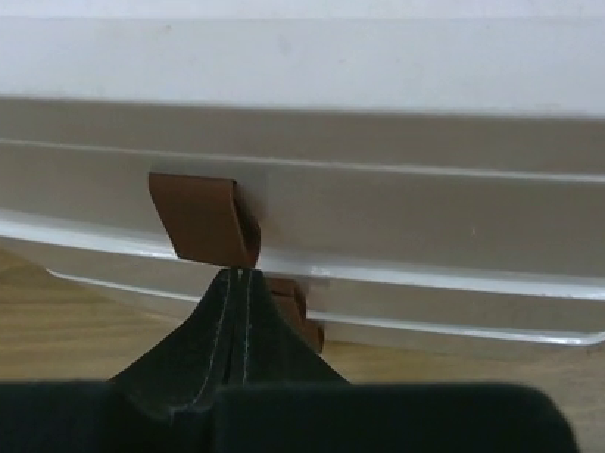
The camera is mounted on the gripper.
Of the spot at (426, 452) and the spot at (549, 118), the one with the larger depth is the spot at (549, 118).
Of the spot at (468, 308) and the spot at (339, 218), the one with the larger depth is the spot at (468, 308).
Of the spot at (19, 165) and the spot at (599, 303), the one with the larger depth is the spot at (599, 303).
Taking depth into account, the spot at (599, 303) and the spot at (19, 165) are 15.9 cm apart.
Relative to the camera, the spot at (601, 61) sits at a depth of 8.2 cm.
